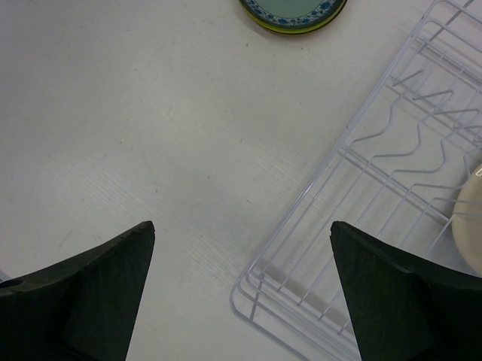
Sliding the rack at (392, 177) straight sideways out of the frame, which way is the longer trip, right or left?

left

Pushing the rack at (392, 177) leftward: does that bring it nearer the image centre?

yes

